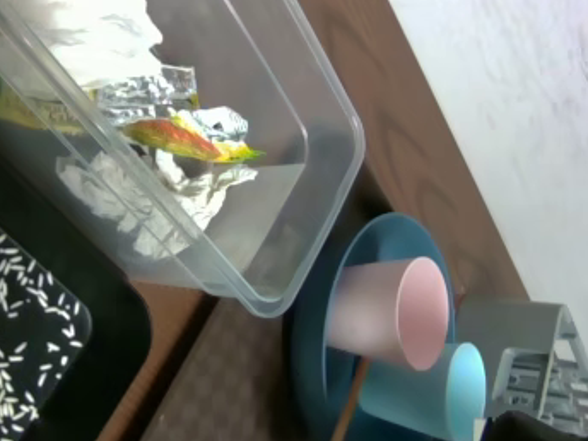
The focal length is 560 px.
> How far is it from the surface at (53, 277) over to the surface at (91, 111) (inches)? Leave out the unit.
4.7
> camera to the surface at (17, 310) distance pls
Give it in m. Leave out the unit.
0.250
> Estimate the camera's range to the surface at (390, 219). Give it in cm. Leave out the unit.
44.5
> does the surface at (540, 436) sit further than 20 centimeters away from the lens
nope
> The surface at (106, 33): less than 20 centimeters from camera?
nope
